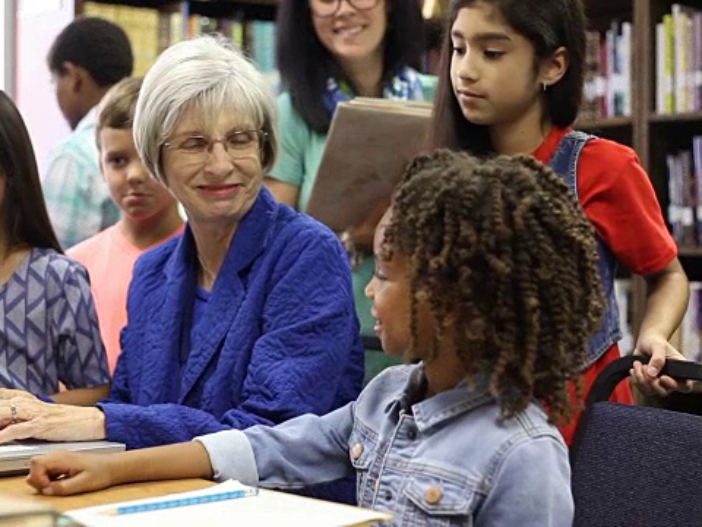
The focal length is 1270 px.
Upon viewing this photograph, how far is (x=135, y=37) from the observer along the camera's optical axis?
377 cm

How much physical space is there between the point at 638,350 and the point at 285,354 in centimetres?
44

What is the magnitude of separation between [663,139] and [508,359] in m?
2.46

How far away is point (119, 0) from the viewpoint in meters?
3.84

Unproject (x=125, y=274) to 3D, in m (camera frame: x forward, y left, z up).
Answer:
(2.31, 0.41, -0.02)

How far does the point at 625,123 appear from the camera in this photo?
357 cm

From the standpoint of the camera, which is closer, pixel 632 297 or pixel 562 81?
pixel 562 81

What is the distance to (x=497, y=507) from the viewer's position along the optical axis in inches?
45.7

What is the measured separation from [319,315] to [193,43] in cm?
50

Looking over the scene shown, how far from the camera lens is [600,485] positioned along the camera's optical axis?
1467mm

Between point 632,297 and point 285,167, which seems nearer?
point 285,167

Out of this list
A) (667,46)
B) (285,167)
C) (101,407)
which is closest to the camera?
(101,407)

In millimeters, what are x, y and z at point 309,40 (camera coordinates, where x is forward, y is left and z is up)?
(2551, 84, 449)

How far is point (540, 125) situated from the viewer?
5.77 feet

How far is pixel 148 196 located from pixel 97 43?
1.10 metres

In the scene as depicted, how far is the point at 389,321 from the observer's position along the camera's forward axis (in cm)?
129

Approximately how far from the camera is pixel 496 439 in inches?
47.0

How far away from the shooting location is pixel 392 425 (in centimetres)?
133

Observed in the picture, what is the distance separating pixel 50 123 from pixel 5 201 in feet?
6.32

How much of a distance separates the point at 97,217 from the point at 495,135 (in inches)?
52.2

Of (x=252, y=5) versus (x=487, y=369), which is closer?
(x=487, y=369)

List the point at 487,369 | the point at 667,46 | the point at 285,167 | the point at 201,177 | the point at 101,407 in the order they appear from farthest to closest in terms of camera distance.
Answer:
1. the point at 667,46
2. the point at 285,167
3. the point at 201,177
4. the point at 101,407
5. the point at 487,369

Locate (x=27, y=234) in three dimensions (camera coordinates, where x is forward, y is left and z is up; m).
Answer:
(2.04, 0.52, 0.05)
